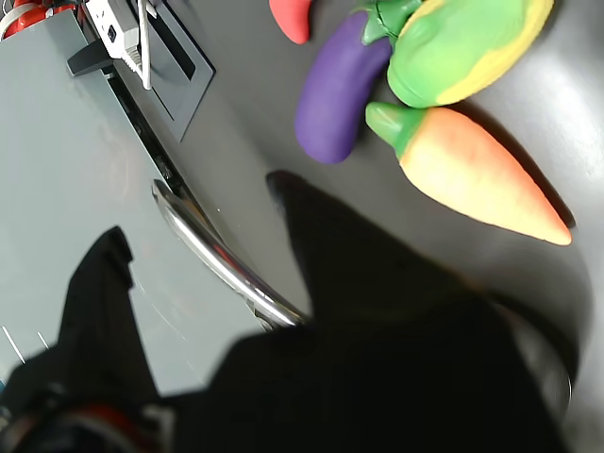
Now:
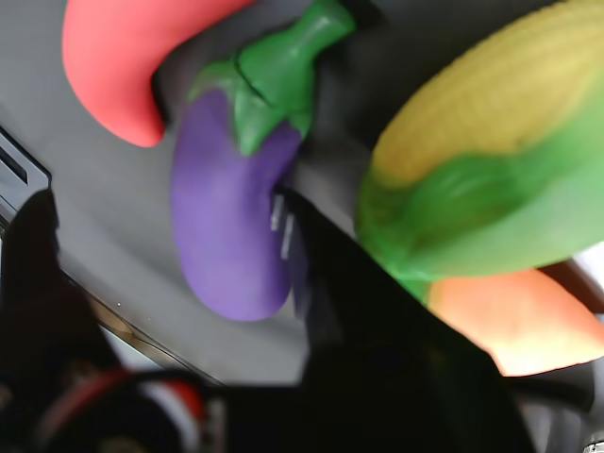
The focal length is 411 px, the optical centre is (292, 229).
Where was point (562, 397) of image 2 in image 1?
[544, 336]
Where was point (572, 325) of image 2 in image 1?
[522, 181]
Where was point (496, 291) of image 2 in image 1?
[461, 127]
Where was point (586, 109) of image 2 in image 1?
out of view
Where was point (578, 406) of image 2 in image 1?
[559, 355]
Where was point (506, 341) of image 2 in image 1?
[466, 161]
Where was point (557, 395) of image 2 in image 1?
[539, 331]
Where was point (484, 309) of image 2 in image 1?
[452, 134]
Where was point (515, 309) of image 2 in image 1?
[473, 143]
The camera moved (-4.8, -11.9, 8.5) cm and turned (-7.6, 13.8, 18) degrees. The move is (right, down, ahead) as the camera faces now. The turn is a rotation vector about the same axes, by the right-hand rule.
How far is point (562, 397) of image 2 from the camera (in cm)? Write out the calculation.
Match in image 1: (544, 336)
Lens distortion: too large to triangulate
Depth by eye ≈ 19.6 cm
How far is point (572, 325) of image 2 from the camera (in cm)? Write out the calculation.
Match in image 1: (522, 181)
Lens distortion: too large to triangulate
Depth by eye ≈ 12.1 cm
